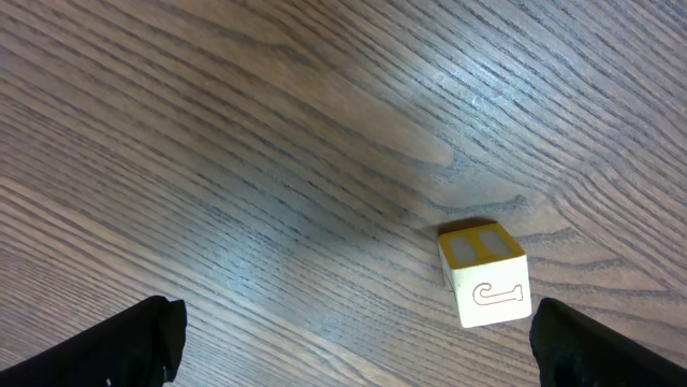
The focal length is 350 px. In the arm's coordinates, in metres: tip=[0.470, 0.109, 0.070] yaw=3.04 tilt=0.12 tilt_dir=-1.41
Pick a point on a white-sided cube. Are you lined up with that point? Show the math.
White-sided cube: at (483, 254)
Spot straight below the gripper: (348, 213)
Offset right in the picture ≈ 0.057 m
Offset up in the picture ≈ -0.006 m
Picture right, in the arm's axes = (cos(yaw), sin(yaw)) = (cos(3.04), sin(3.04)) = (-0.995, 0.101)
Picture up, in the arm's axes = (-sin(yaw), cos(yaw)) = (-0.101, -0.995)
Move = offset right × picture right + offset up × picture up = 0.057 × (-0.995, 0.101) + (-0.006) × (-0.101, -0.995) = (-0.056, 0.012) m
Goal = tip + move = (0.470, 0.109) + (-0.056, 0.012) = (0.414, 0.121) m
Distance to move = √((-0.056)² + 0.012²) = 0.057 m
Lined up (within 0.02 m)? 0.057 ≥ 0.02, so no
